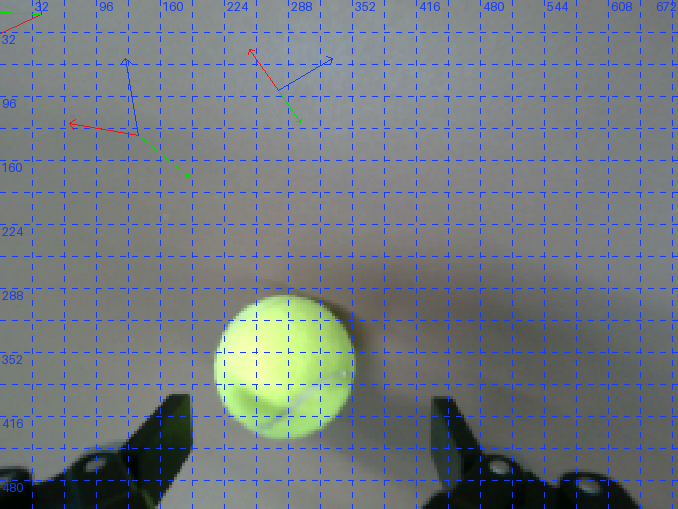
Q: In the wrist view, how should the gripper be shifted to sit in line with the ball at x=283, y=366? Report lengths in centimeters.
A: I'd say 1 centimeter to the left and 2 centimeters up.
